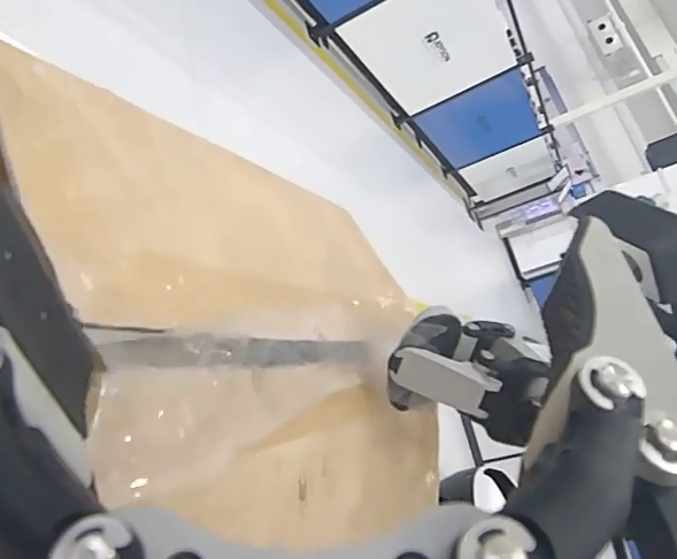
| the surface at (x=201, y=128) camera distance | 1.75 m. |
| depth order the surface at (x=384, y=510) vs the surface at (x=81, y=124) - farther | The surface at (x=384, y=510). |
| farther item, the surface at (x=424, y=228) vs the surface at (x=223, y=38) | The surface at (x=424, y=228). |
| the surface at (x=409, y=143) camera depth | 4.44 m. |
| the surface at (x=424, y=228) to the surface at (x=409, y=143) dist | 0.85 m. |
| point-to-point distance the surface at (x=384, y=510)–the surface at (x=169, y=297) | 0.19 m. |
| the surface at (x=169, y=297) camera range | 0.21 m. |
